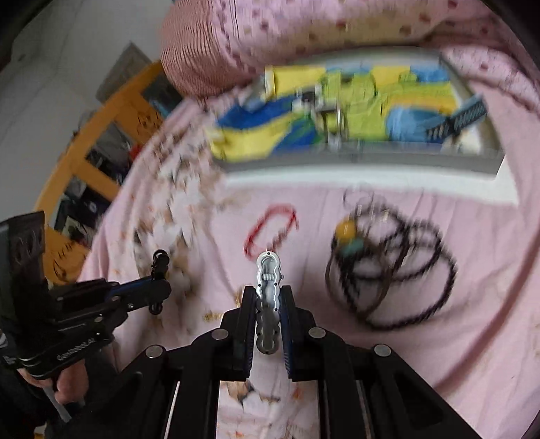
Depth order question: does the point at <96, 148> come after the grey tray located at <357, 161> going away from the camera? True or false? True
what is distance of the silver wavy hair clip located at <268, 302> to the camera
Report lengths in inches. 4.4 in
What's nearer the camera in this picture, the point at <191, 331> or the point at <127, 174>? The point at <191, 331>
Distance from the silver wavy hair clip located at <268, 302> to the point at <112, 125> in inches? 24.1 in
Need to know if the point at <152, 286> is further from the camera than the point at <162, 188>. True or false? False
